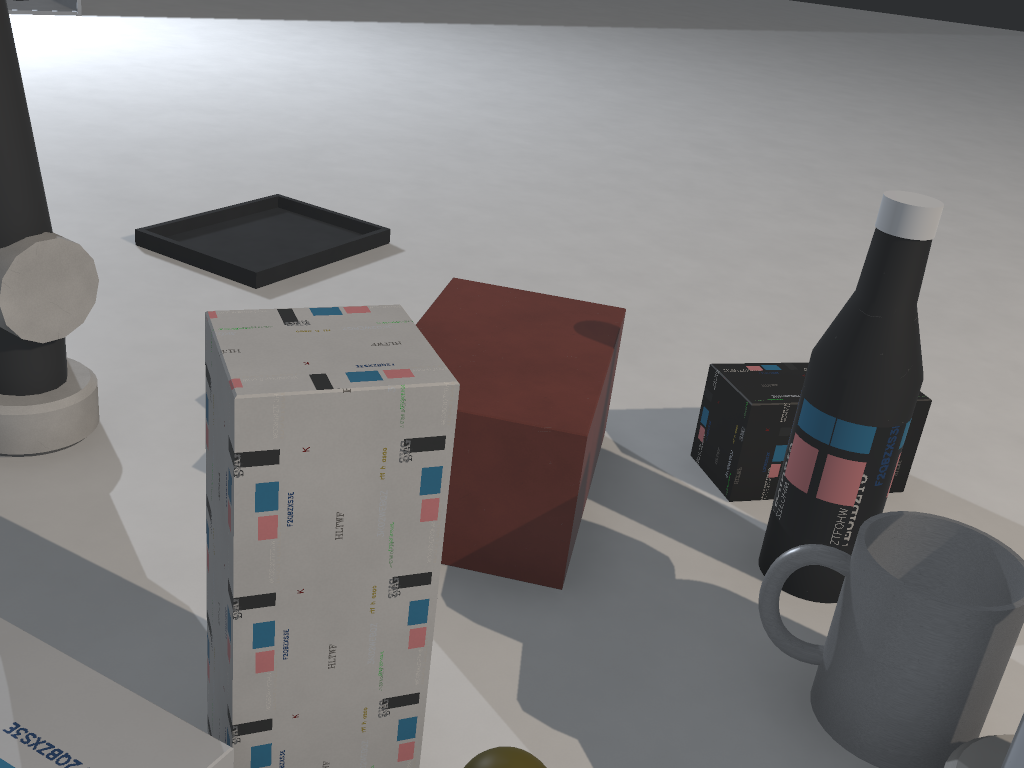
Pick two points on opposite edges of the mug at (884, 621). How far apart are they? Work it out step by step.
True span ≈ 11.9 cm
Endpoints: (837, 742), (927, 513)
Apparent span = sqrt((927 - 837)^2 + (742 - 513)^2) = 246 px
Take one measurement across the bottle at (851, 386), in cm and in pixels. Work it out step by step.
True span ≈ 5.8 cm
Endpoints: (806, 375), (915, 403)
Apparent span = sqrt((915 - 806)^2 + (403 - 375)^2) = 113 px
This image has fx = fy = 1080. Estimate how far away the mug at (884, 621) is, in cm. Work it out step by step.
Distance = focal length * true span / apparent span = 1080 * 11.9 / 246 = 52.2 cm
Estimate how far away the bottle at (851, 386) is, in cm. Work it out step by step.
Distance = focal length * true span / apparent span = 1080 * 5.8 / 113 = 55.4 cm
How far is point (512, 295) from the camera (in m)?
0.733
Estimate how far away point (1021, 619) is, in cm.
47.6
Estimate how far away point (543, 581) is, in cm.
60.2
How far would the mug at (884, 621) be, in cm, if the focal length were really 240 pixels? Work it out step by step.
Distance = focal length * true span / apparent span = 240 * 11.9 / 246 = 11.6 cm
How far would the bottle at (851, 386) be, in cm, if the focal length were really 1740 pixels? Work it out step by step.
Distance = focal length * true span / apparent span = 1740 * 5.8 / 113 = 89.3 cm
